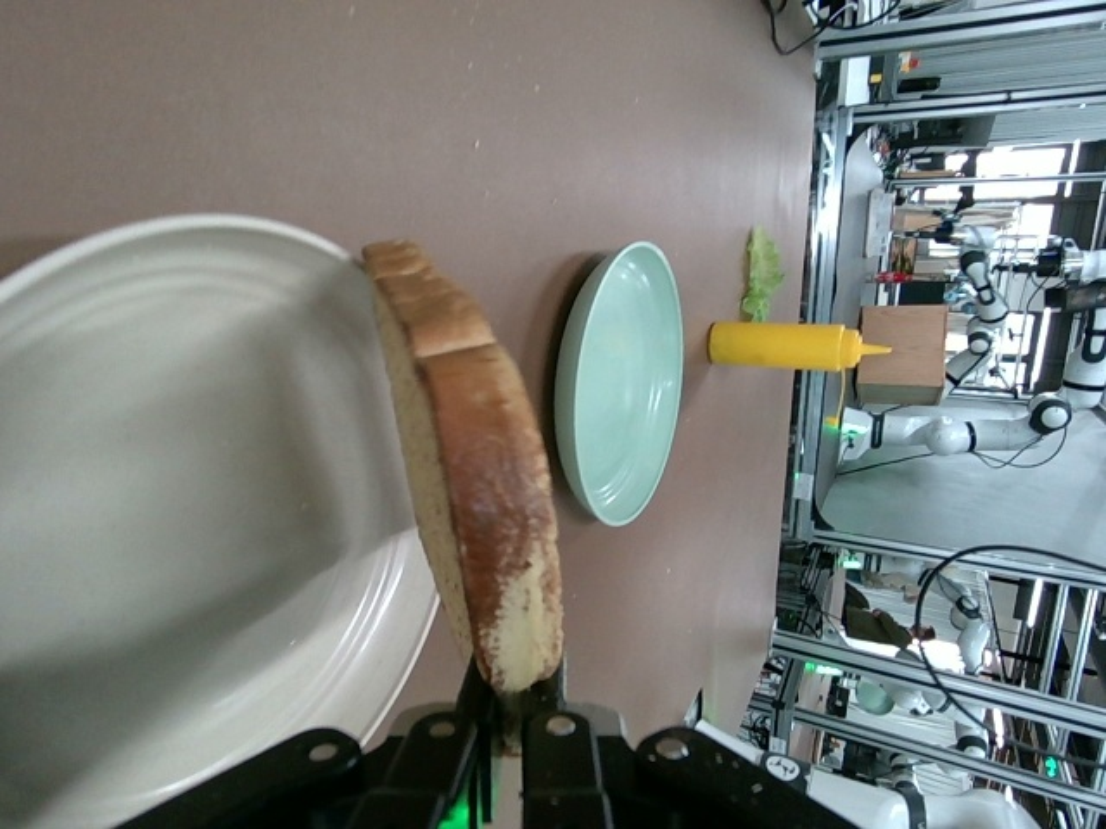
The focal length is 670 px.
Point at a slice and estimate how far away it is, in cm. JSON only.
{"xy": [474, 449], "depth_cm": 11.5}
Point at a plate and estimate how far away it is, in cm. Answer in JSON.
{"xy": [619, 363], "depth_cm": 50.6}
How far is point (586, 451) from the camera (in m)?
0.469
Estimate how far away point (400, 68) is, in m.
0.276
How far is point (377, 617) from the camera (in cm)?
27.9
